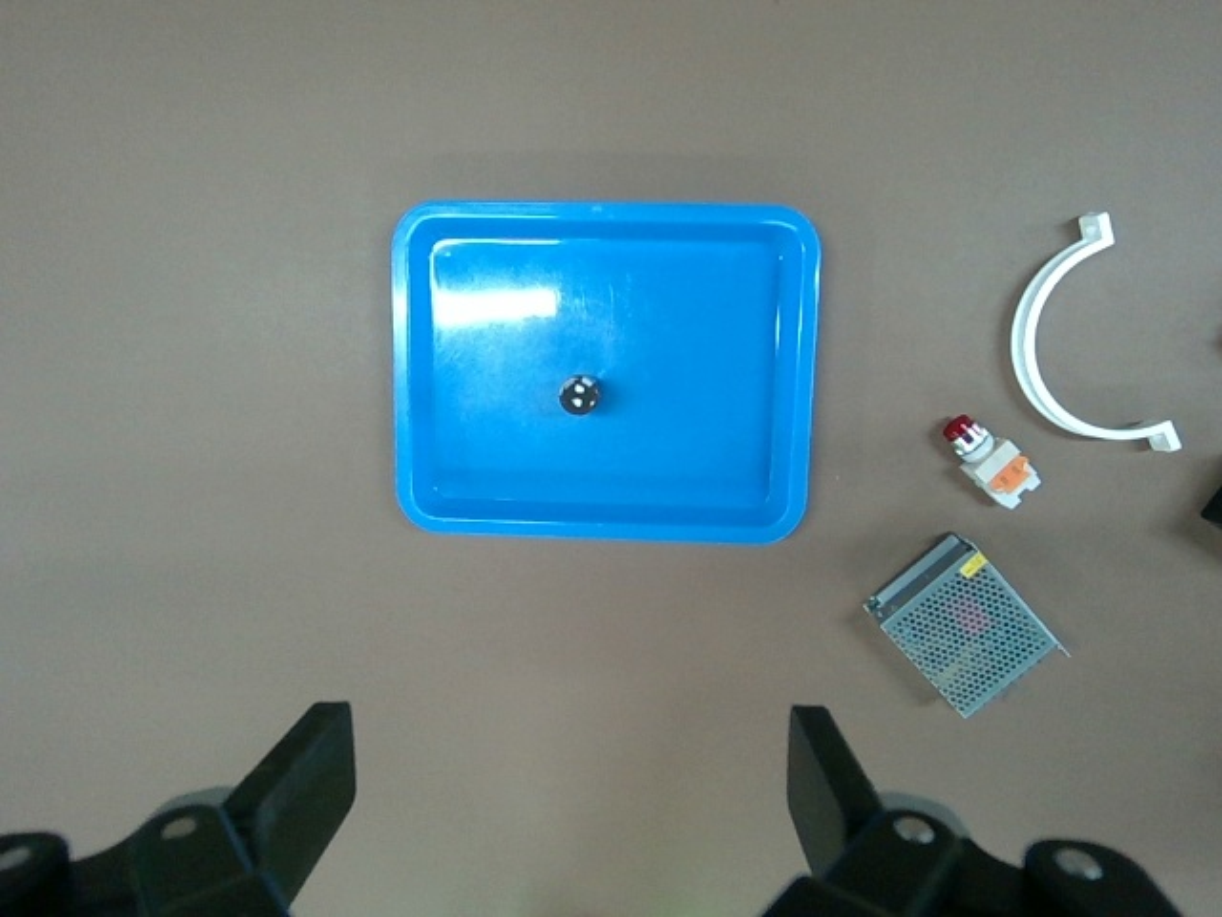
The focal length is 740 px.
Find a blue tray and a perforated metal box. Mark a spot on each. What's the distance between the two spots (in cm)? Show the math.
Blue tray: at (680, 306), depth ≈ 60.3 cm
Perforated metal box: at (951, 616), depth ≈ 59.5 cm
Difference in the image plane ≈ 33.3 cm
Depth difference = 60.3 − 59.5 = 0.8 cm
Distance = √(difference in the image plane² + depth difference²) = √(33.3² + 0.8²) = 33.3 cm
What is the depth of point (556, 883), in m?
0.687
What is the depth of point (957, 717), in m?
0.647
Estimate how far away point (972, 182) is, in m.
0.582
